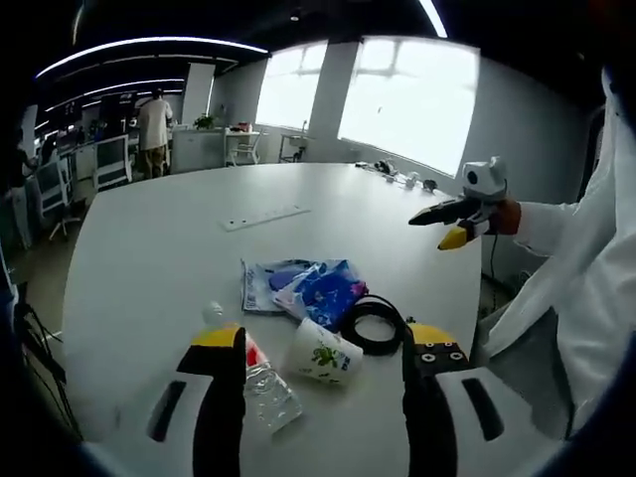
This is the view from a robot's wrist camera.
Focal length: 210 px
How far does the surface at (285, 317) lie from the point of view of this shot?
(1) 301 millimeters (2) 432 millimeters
(1)
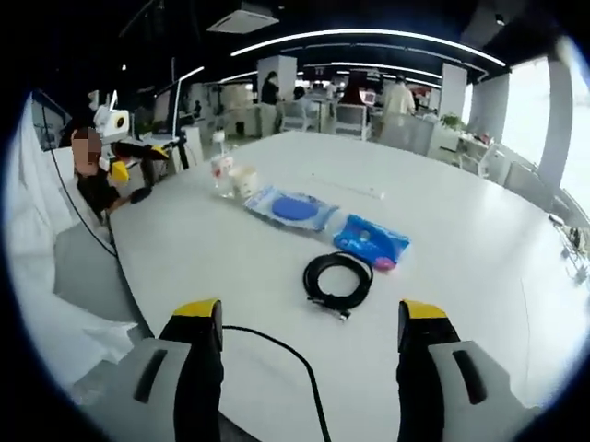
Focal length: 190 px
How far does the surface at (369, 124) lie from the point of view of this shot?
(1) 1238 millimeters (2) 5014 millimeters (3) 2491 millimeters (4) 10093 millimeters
(3)
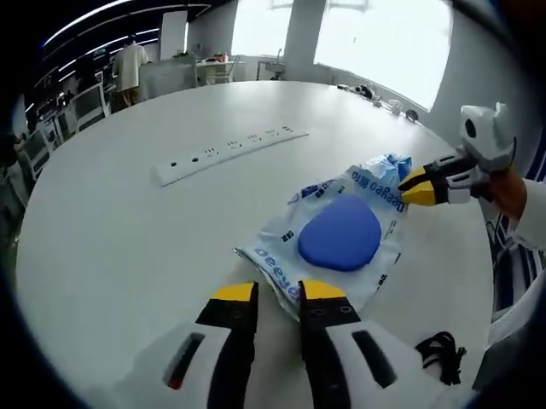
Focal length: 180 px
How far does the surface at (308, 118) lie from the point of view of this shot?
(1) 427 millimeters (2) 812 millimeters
(1)
